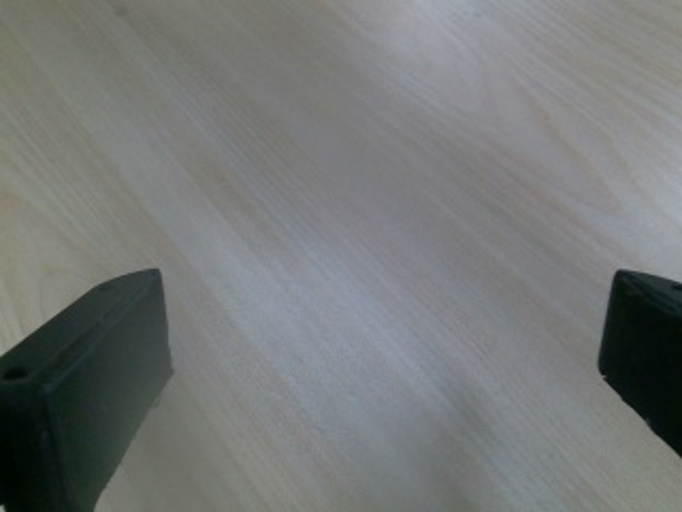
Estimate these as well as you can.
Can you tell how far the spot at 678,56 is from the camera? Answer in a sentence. In this image, the depth of the spot at 678,56 is roughly 20.9 cm.
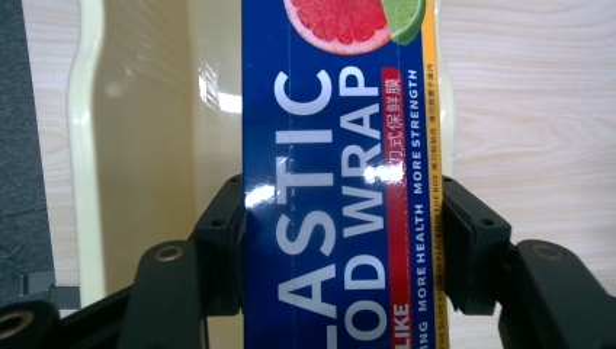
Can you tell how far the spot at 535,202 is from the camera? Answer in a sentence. In this image, the depth of the spot at 535,202 is roughly 34.4 cm.
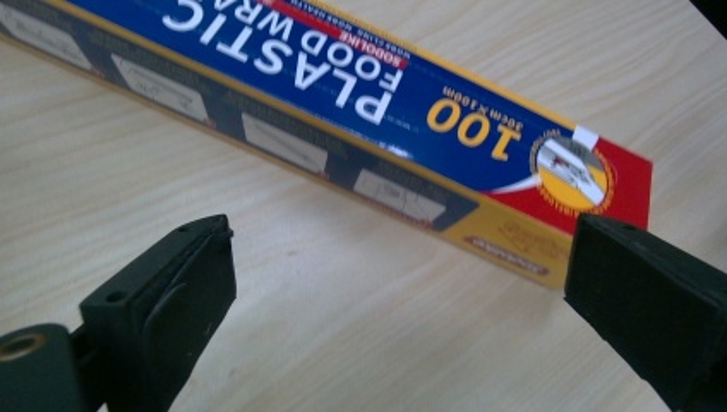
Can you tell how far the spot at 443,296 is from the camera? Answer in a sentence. In this image, the depth of the spot at 443,296 is roughly 17.2 cm.
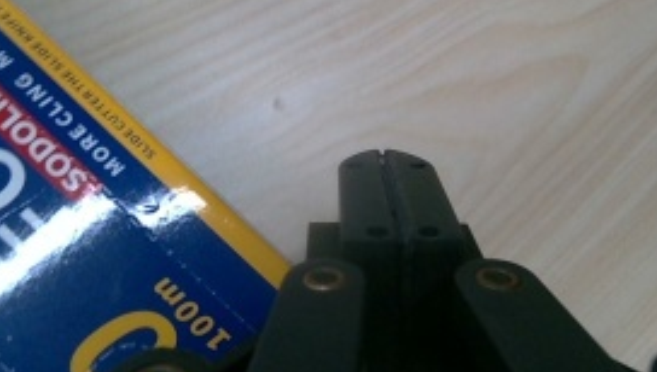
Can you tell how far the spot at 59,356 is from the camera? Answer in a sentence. In this image, the depth of the spot at 59,356 is roughly 12.3 cm.
